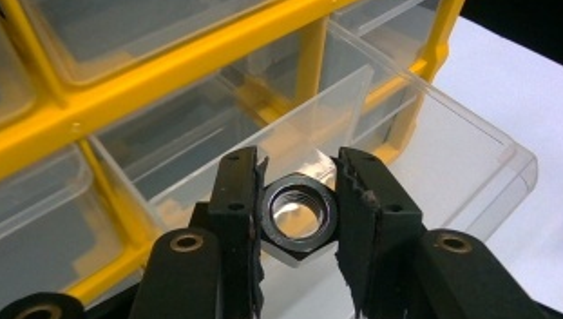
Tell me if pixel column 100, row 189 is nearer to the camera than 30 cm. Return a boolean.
true
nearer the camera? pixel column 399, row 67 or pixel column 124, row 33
pixel column 124, row 33
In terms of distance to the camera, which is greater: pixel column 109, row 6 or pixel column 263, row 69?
pixel column 263, row 69
